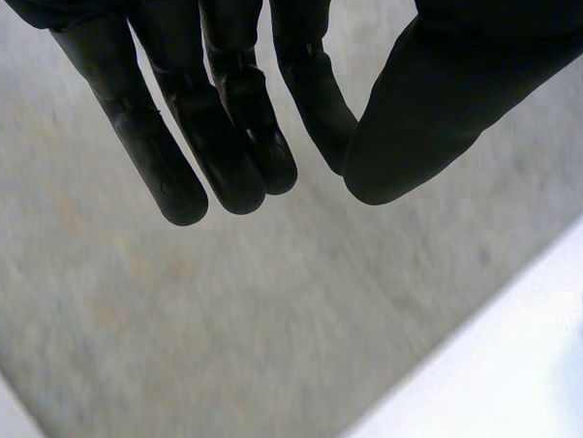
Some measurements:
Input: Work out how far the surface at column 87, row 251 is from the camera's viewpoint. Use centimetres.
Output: Around 63.7 cm
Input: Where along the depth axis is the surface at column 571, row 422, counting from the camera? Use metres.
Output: Around 0.395 m
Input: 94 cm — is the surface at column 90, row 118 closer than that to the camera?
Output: Yes
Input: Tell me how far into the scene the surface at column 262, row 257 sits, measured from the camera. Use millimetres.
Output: Around 675 mm
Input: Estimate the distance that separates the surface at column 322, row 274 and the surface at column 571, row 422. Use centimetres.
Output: Around 38.8 cm
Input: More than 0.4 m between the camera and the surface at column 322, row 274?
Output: Yes
